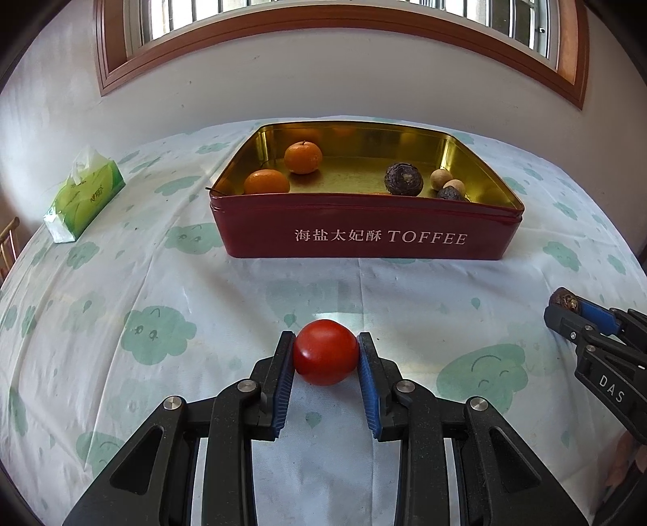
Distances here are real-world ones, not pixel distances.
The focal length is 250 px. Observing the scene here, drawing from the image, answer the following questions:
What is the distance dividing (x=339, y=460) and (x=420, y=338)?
8.1 cm

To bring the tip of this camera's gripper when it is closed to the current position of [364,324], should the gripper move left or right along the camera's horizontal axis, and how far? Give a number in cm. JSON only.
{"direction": "right", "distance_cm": 2.3}

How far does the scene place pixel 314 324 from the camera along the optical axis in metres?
0.11

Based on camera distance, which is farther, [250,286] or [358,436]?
[250,286]

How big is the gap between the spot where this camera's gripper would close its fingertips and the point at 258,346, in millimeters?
38

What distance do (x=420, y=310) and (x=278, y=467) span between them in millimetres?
120

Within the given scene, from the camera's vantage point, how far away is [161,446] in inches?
1.69

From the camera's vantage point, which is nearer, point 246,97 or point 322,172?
point 322,172

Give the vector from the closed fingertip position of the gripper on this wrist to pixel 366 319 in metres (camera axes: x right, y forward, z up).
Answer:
(0.024, 0.012, 0.008)

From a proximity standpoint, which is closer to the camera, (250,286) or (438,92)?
(250,286)

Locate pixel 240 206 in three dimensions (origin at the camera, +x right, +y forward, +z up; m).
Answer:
(-0.052, 0.144, 0.042)

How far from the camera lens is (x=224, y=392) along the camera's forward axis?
70 millimetres

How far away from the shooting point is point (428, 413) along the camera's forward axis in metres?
0.06

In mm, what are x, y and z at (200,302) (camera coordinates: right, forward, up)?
(-83, 150, -19)

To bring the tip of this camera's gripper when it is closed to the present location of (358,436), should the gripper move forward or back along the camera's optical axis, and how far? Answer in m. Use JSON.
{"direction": "back", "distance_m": 0.031}

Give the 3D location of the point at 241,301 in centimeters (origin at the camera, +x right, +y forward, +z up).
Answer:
(-5.4, 15.2, -1.7)

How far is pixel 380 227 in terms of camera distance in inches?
6.07

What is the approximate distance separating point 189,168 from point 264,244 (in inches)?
9.44

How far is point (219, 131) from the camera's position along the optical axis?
0.40m

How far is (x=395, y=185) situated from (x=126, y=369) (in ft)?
0.85

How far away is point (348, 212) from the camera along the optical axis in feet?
0.48

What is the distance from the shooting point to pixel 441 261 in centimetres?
17.3

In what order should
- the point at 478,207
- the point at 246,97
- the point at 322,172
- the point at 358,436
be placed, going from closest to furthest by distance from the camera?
the point at 358,436 → the point at 478,207 → the point at 322,172 → the point at 246,97

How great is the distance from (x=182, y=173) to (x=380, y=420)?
0.36 m

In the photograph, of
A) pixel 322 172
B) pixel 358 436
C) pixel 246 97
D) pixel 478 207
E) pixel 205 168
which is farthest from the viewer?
pixel 246 97

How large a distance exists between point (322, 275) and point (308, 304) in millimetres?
24

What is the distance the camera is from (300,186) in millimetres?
242
